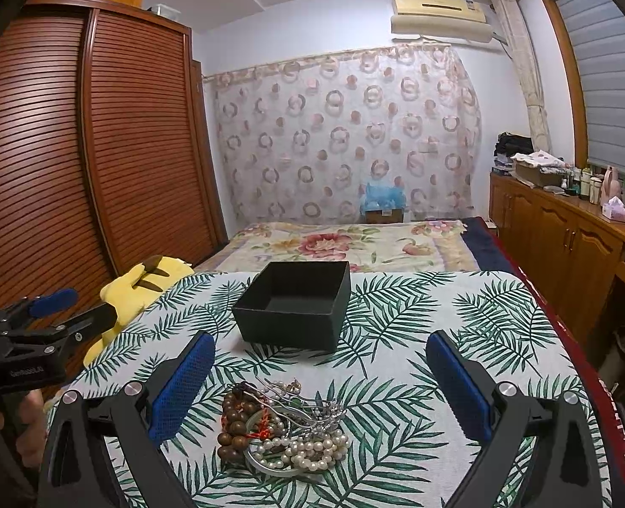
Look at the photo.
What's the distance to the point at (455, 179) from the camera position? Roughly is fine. approx. 1.9 m
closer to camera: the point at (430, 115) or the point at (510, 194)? the point at (510, 194)
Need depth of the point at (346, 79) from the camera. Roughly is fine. approx. 1.8 m
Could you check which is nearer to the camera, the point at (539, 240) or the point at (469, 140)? the point at (539, 240)
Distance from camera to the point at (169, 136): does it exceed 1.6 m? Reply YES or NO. NO
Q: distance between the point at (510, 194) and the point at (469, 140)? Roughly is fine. approx. 0.6 m
